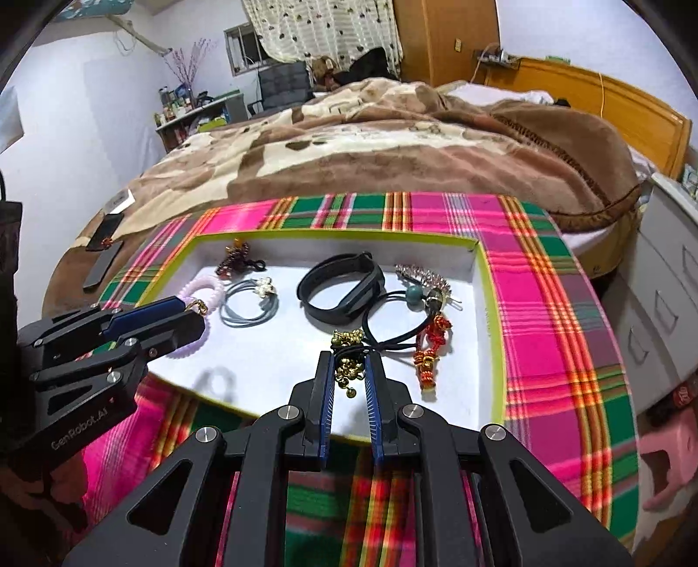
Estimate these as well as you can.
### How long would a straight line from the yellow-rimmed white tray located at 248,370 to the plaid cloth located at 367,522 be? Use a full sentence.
The segment joining the yellow-rimmed white tray located at 248,370 and the plaid cloth located at 367,522 has a length of 12.6 cm.

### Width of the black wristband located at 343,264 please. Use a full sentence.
Side to side, the width of the black wristband located at 343,264 is about 6.5 cm.

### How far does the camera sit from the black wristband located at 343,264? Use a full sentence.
From the lens, the black wristband located at 343,264 is about 21.5 cm away.

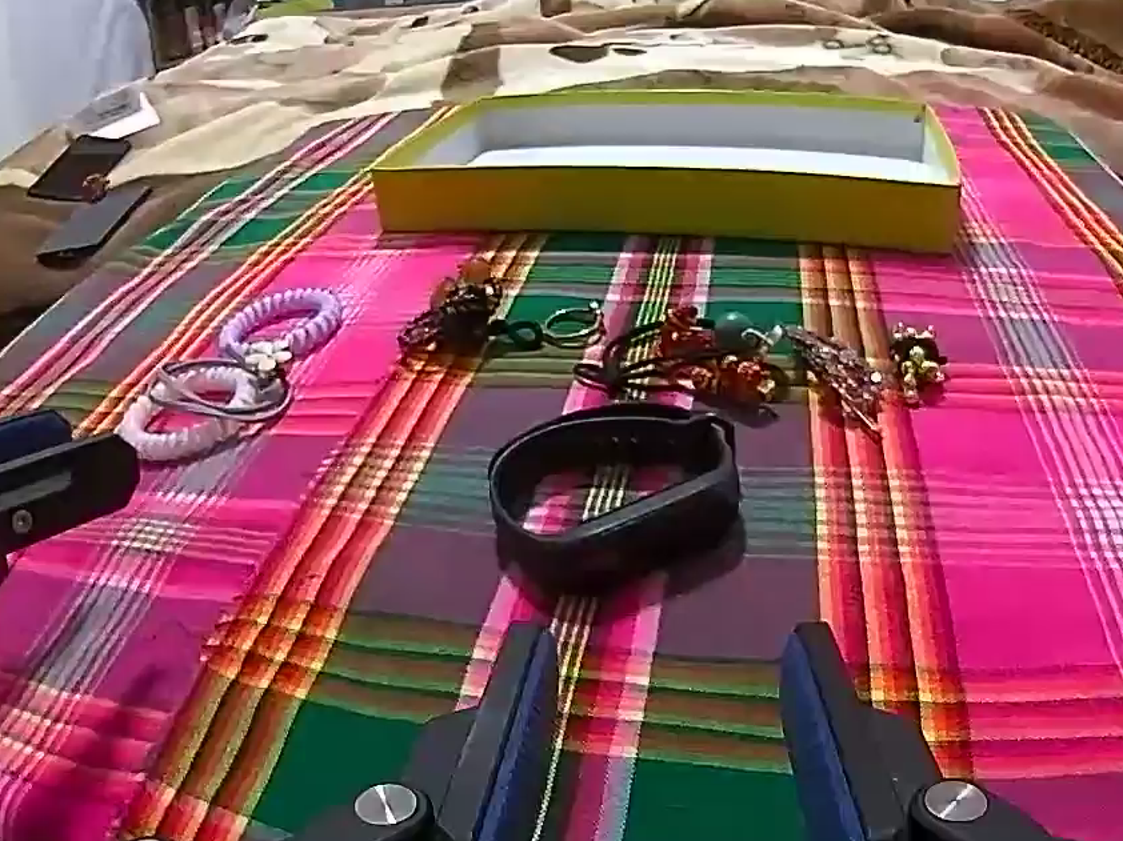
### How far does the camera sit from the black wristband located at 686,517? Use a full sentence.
From the lens, the black wristband located at 686,517 is about 19.8 cm away.

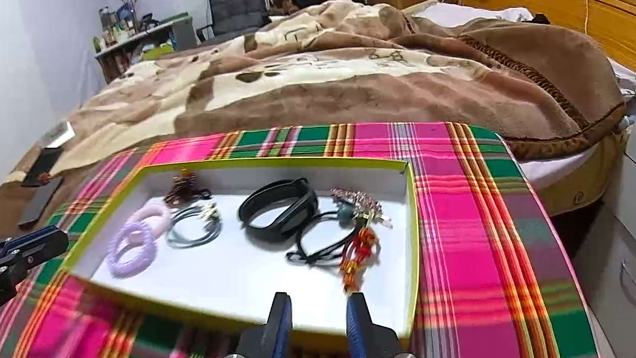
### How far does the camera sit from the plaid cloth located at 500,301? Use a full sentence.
From the lens, the plaid cloth located at 500,301 is about 17.3 cm away.

